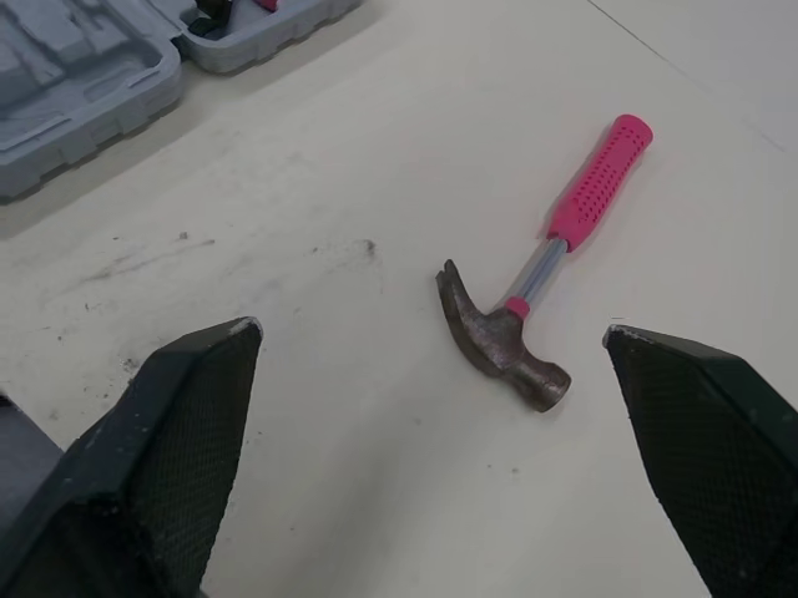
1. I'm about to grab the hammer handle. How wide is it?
2.1 centimeters
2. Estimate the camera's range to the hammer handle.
23.9 centimeters
